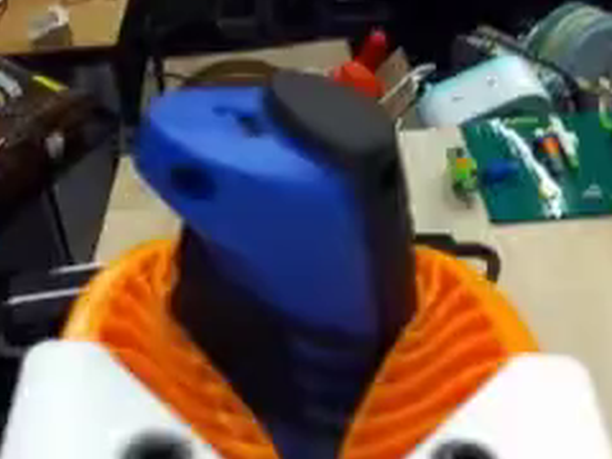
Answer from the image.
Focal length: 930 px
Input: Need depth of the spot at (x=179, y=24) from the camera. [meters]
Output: 2.559 m
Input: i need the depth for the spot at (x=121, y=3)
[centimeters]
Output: 148.5 cm
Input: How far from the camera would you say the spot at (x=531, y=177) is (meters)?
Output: 0.861 m
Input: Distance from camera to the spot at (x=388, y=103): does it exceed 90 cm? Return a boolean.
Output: true
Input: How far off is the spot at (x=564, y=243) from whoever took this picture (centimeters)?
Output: 78.0 cm
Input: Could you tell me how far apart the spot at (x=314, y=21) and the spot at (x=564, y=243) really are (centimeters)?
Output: 200.5 cm
